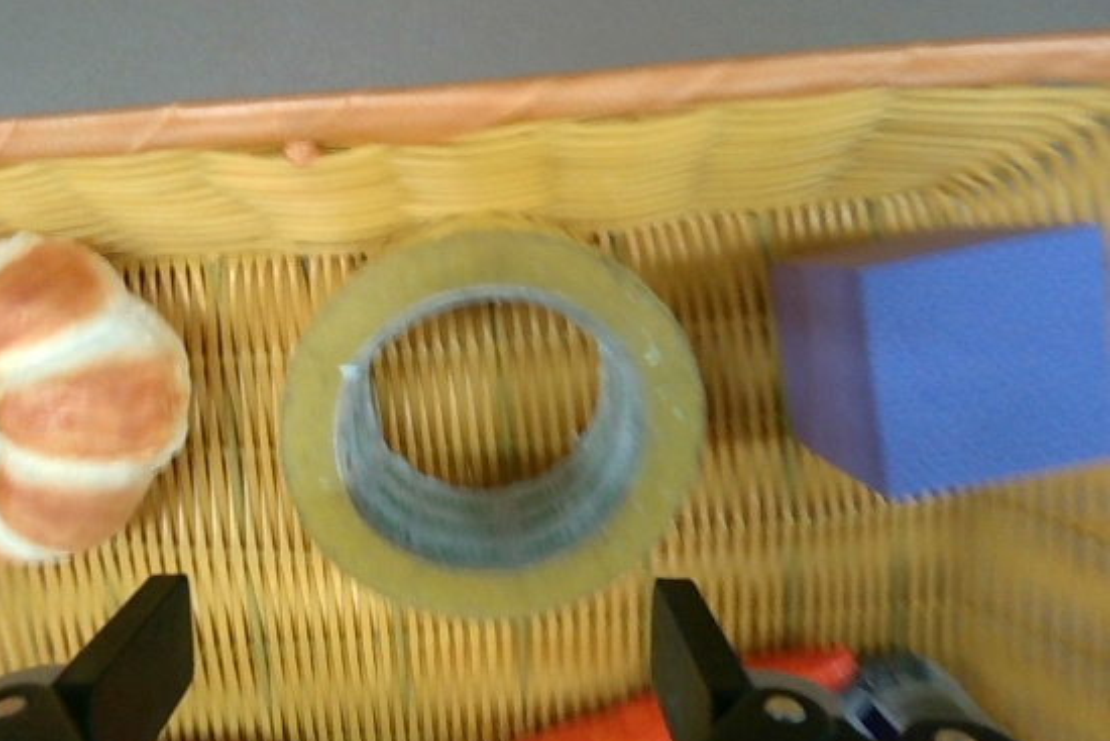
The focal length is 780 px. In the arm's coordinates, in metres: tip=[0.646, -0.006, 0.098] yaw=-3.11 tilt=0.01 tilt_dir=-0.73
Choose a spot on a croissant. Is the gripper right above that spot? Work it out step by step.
Croissant: pixel (51, 396)
Spot straight below the gripper: (437, 518)
Offset right in the picture: about -0.106 m
Offset up in the picture: about 0.041 m
Picture right, in the arm's axes = (cos(yaw), sin(yaw)) = (cos(-3.11), sin(-3.11)) = (-1.000, -0.032)
Picture up, in the arm's axes = (-sin(yaw), cos(yaw)) = (0.032, -1.000)
Move = offset right * picture right + offset up * picture up = -0.106 * (-1.000, -0.032) + 0.041 * (0.032, -1.000) = (0.107, -0.038) m
Goal = tip + move = (0.646, -0.006) + (0.107, -0.038) = (0.753, -0.044) m
Distance to move = sqrt(0.107^2 + (-0.038)^2) = 0.114 m
Lined up (within 0.02 m)? 0.114 >= 0.02, so no
